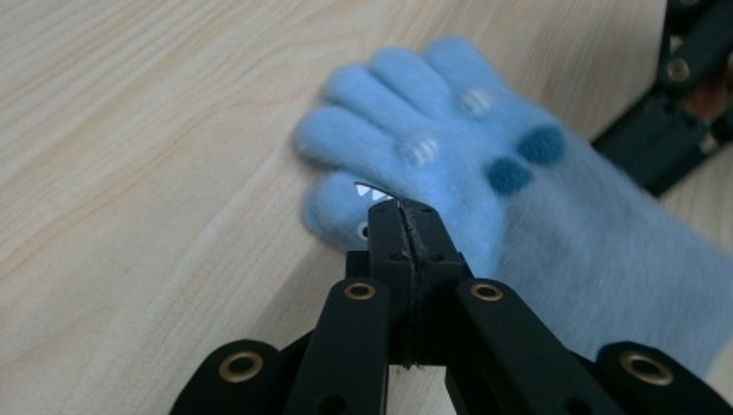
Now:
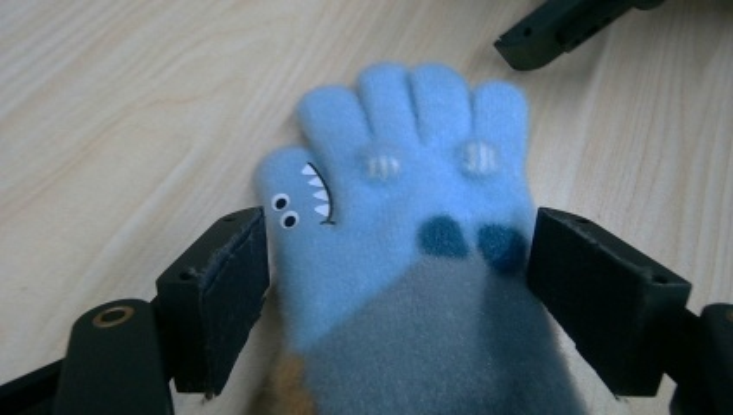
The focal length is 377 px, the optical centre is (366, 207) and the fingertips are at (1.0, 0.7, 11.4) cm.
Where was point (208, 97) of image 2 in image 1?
[288, 101]
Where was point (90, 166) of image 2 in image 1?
[182, 160]
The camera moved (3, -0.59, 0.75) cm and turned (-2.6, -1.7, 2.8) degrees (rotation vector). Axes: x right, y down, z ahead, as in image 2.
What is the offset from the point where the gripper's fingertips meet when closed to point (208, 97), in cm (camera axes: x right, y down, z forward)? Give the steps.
Same point in image 1: (288, 101)
Lens distortion: small
With the camera's turn undone = (288, 101) rotated by (2.6, 1.7, -2.8) degrees = (293, 87)
Parallax in x = 293 - 208 = 85 px
Pixels from centre = 293 - 366 = -73 px
Depth = (focal length * move right - pixels from centre * move ahead) / parallax = (377 * 3 - (-73) * 0.75) / 85 = (1131 - (-54.75)) / 85 = 1185.75 / 85 = 13.9 cm
Right of the camera = (x - centre x) * depth / focal length = (208 - 366) * 13.9 / 377 = -5.8 cm
Down from the camera = (y - centre y) * depth / focal length = (97 - 207) * 13.9 / 377 = -4.1 cm
Offset = (right, down, depth) - fingertips = (-5.8, -4.1, 13.9) - (1.0, 0.7, 11.4) = (-6.8, -4.8, 2.5) cm
Between the fingers? no
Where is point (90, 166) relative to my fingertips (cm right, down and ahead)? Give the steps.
Same point in image 1: (182, 160)
Lens distortion: small
With the camera's turn undone = (182, 160) rotated by (2.6, 1.7, -2.8) degrees = (192, 152)
Parallax in x = 192 - 90 = 102 px
Pixels from centre = 192 - 366 = -174 px
Depth = (focal length * move right - pixels from centre * move ahead) / parallax = (377 * 3 - (-174) * 0.75) / 102 = (1131 - (-130.5)) / 102 = 1261.5 / 102 = 12.4 cm
Right of the camera = (x - centre x) * depth / focal length = (90 - 366) * 12.4 / 377 = -9.1 cm
Down from the camera = (y - centre y) * depth / focal length = (166 - 207) * 12.4 / 377 = -1.3 cm
Offset = (right, down, depth) - fingertips = (-9.1, -1.3, 12.4) - (1.0, 0.7, 11.4) = (-10.1, -2.0, 1.0) cm
Between the fingers? no
